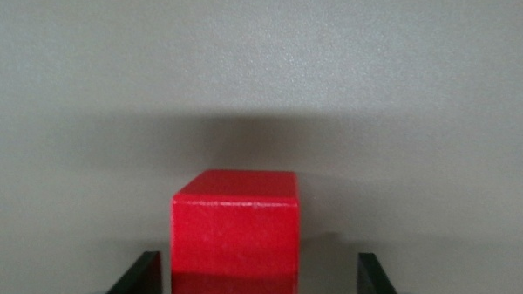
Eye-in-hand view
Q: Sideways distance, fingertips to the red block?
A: 0.6 centimeters to the left
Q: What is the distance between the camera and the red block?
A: roughly 12.1 centimeters
